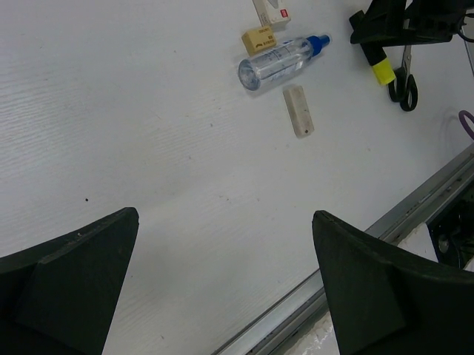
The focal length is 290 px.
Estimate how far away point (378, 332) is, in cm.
8.3
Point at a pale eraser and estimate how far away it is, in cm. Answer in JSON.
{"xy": [295, 97], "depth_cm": 31.8}
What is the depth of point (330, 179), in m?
0.35
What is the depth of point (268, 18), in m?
0.30
